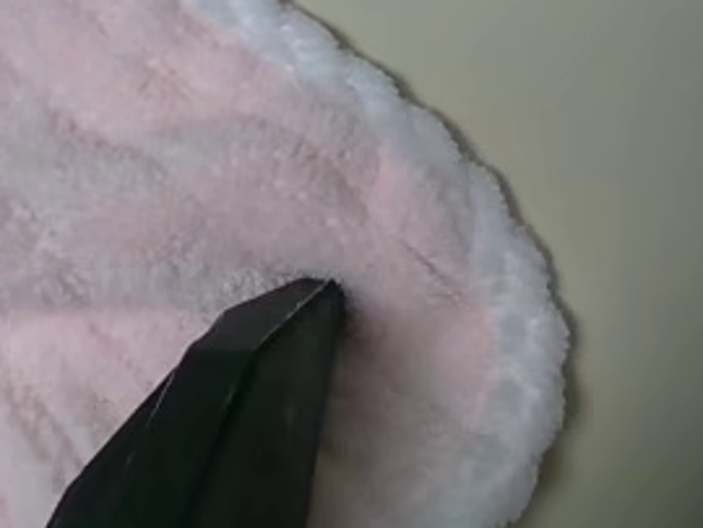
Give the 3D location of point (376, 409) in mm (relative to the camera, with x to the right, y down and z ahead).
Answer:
(3, 18, 129)

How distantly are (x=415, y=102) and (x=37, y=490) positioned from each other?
0.220 ft

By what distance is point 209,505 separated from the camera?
8.4 centimetres

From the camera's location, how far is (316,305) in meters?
0.118

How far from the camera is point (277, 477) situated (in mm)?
101

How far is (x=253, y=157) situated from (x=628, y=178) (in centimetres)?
4.7

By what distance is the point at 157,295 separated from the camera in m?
0.131

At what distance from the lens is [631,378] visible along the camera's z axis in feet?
0.415

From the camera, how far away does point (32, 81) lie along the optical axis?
0.429 feet

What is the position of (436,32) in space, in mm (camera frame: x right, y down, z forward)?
(11, -30, 131)

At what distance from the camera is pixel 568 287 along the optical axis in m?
0.128

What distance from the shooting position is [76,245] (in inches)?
5.15

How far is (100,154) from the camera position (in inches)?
5.11

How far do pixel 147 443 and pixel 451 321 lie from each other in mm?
49

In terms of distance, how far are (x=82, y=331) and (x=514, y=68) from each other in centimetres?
6.3

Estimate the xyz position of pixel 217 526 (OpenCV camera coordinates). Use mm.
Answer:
(-11, 21, 86)
